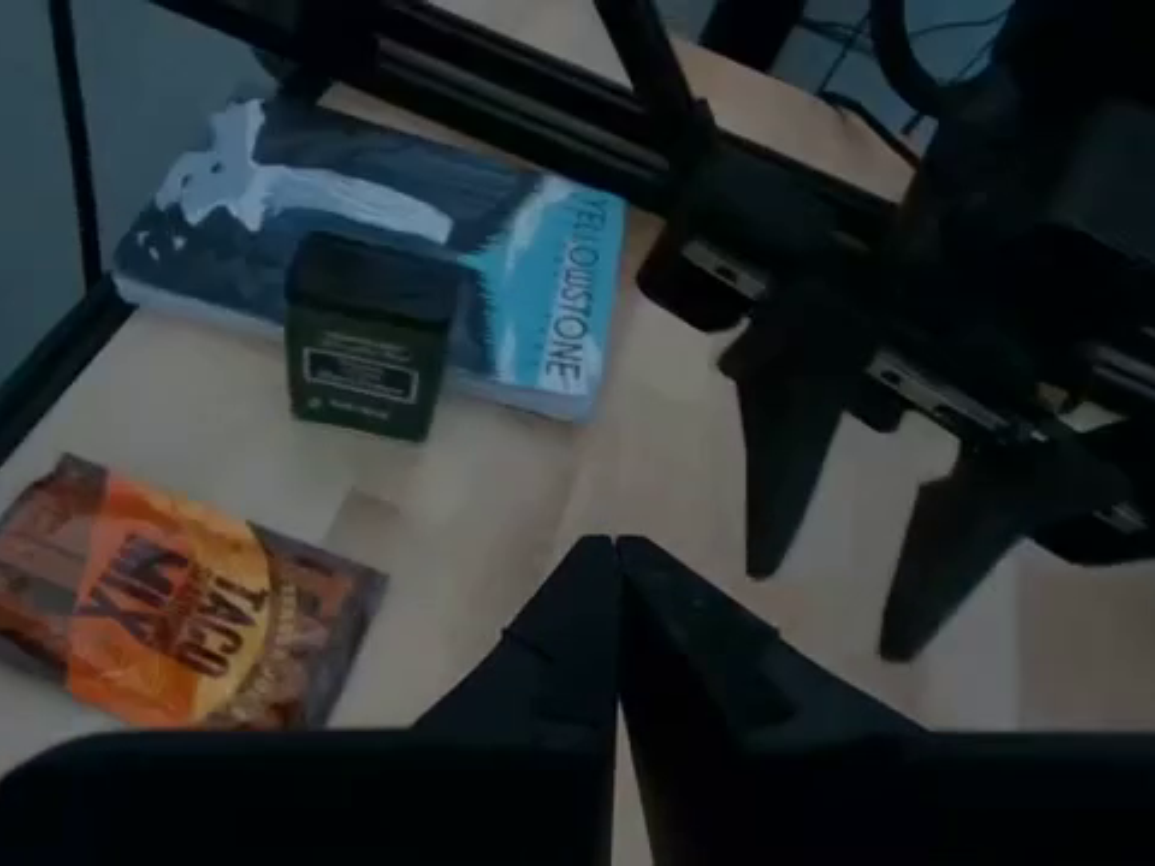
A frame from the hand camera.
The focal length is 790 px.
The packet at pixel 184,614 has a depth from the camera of 27 cm.
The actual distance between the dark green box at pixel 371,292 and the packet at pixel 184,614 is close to 13 cm.
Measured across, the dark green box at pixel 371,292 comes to 6 cm.
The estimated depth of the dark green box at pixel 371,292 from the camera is 27 cm.
